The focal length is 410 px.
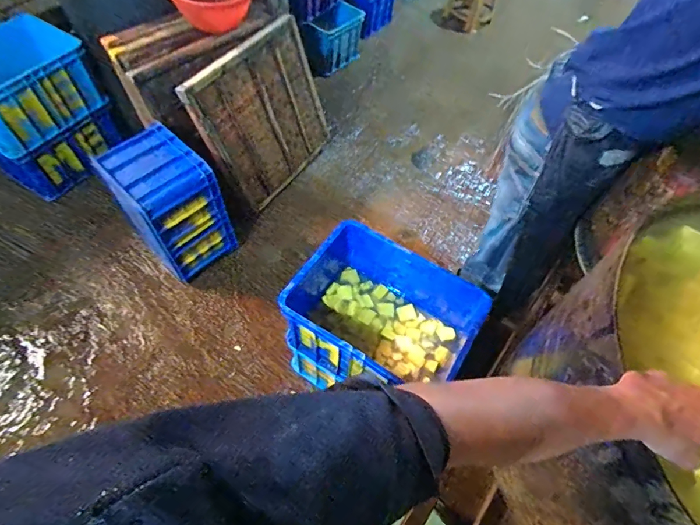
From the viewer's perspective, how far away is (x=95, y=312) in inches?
60.42

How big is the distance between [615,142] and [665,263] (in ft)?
0.88

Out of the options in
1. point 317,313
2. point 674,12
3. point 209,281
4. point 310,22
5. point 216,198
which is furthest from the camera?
point 310,22

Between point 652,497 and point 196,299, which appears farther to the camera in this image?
point 196,299

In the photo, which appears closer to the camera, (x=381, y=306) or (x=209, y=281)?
(x=381, y=306)

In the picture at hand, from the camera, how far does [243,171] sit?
66.94 inches

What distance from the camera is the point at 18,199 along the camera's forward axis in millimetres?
1756

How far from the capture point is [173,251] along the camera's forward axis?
1.47m

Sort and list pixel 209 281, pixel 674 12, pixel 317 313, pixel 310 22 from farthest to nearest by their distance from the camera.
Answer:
pixel 310 22 > pixel 209 281 > pixel 317 313 > pixel 674 12

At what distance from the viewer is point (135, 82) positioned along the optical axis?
1.53 metres

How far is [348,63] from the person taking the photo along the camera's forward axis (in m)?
2.46

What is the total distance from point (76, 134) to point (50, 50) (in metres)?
0.33

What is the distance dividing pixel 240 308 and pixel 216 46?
964mm

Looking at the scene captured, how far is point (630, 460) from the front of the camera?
42.8 cm

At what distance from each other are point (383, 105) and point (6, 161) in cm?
177.6

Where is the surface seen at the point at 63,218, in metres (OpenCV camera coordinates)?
(-1.232, -0.189, 1.777)

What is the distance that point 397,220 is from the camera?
6.243 ft

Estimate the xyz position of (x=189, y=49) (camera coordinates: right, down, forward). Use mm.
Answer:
(-572, -760, 1471)

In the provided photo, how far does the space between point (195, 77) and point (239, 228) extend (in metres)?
0.59

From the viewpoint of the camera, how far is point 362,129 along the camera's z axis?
2.21 metres

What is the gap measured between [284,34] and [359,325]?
3.949 feet

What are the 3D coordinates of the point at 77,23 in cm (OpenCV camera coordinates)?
(-107.7, -94.5, 163.2)

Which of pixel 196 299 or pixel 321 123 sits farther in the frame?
pixel 321 123
